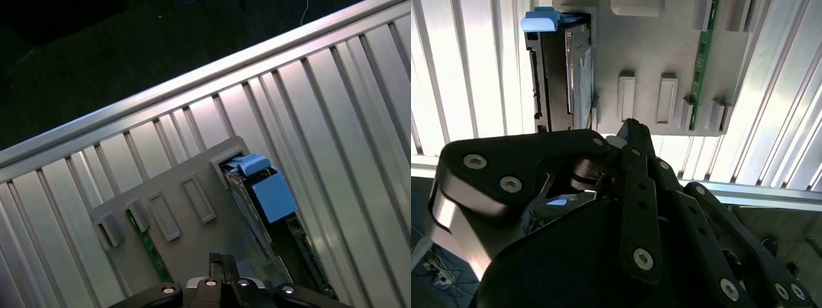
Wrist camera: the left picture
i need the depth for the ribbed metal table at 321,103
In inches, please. 12.5 in.
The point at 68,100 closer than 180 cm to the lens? Yes.
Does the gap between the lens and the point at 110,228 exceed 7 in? Yes.
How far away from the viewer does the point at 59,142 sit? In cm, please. 31.6 cm.
